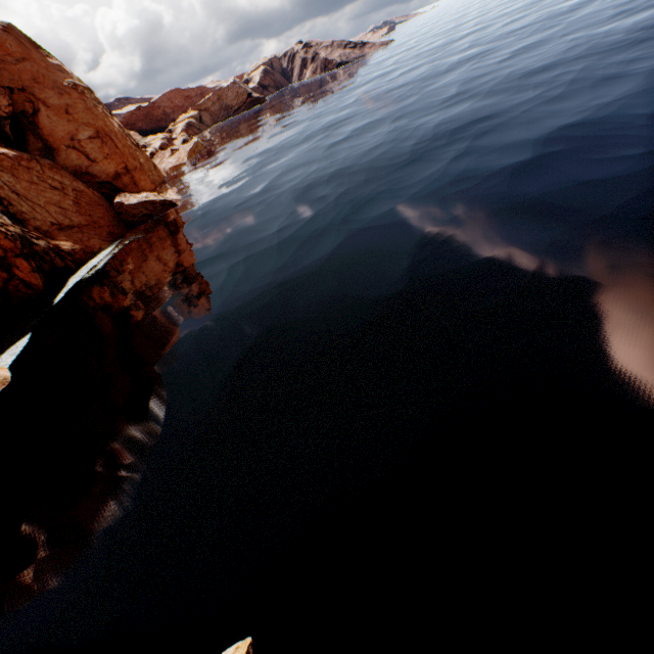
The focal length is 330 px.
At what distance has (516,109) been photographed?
69.5 feet

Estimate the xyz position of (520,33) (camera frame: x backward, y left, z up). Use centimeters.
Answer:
(-4184, -2478, 3759)

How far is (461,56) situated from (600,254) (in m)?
48.5

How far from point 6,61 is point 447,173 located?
4316 centimetres

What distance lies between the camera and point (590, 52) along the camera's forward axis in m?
25.2

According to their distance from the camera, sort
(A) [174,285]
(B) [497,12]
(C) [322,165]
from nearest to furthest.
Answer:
1. (A) [174,285]
2. (C) [322,165]
3. (B) [497,12]

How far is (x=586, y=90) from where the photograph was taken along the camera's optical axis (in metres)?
19.7

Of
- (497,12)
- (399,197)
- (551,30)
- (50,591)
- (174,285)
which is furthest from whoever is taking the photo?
(497,12)

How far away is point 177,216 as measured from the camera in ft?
97.5

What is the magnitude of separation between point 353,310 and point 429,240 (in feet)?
15.2

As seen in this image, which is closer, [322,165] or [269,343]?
[269,343]

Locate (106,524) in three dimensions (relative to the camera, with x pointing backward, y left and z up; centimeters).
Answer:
(-830, 559, -502)

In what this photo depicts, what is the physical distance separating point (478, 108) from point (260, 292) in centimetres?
2229

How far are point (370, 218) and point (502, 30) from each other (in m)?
56.1

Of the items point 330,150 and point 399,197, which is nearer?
point 399,197

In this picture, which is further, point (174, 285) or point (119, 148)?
point (119, 148)

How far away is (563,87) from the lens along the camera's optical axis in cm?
2144

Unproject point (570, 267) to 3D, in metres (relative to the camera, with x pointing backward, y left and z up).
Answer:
(-9.59, -7.14, 1.75)

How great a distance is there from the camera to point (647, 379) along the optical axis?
6.70 m

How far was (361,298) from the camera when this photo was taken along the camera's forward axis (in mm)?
11805

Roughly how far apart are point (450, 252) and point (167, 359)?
1168 cm

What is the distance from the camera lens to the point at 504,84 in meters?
26.6

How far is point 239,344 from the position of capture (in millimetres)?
12133
